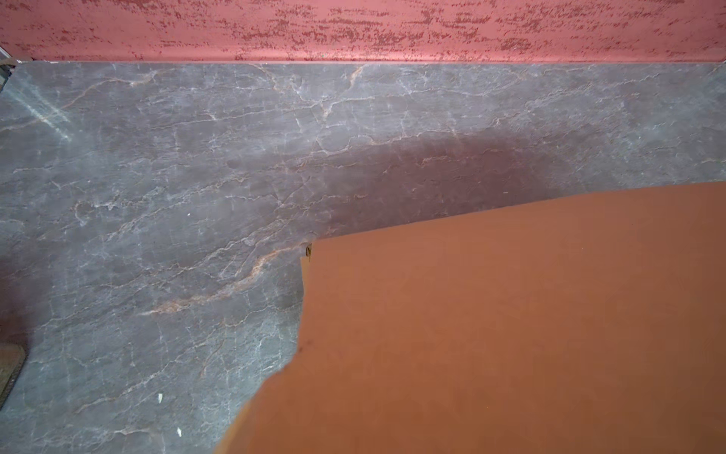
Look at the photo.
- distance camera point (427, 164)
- 0.311 meters.
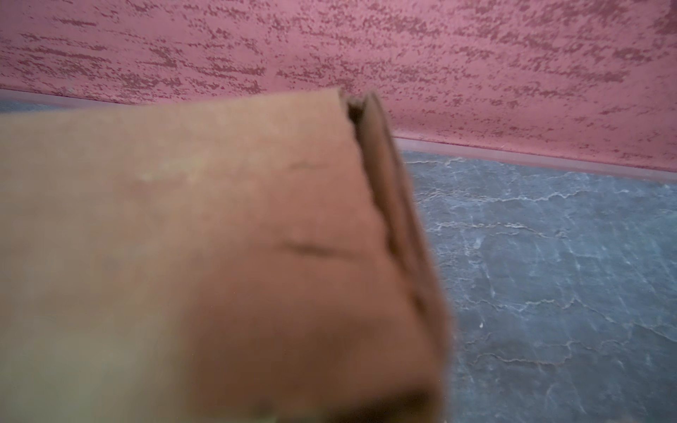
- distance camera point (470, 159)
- 0.234 meters.
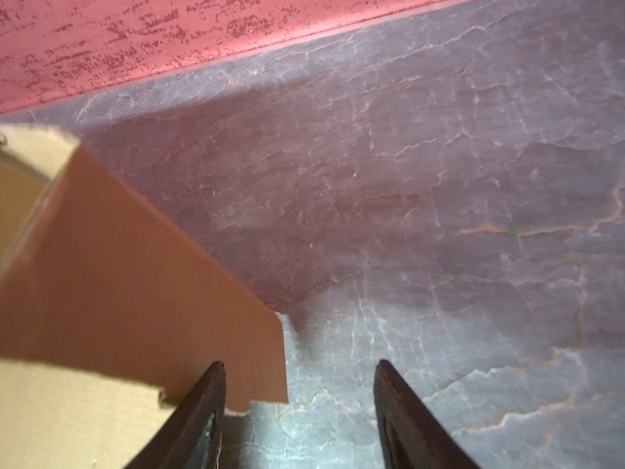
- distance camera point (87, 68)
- 0.350 meters.
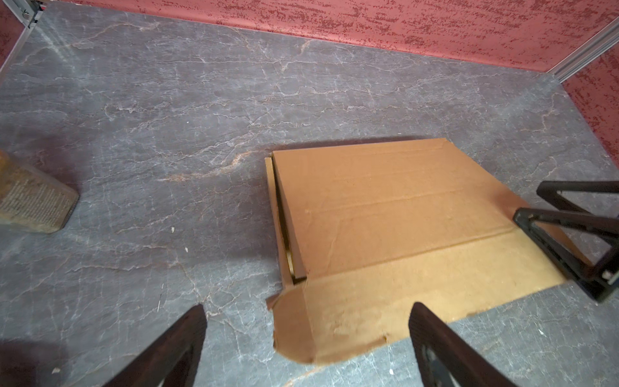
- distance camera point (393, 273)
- 0.175 meters.
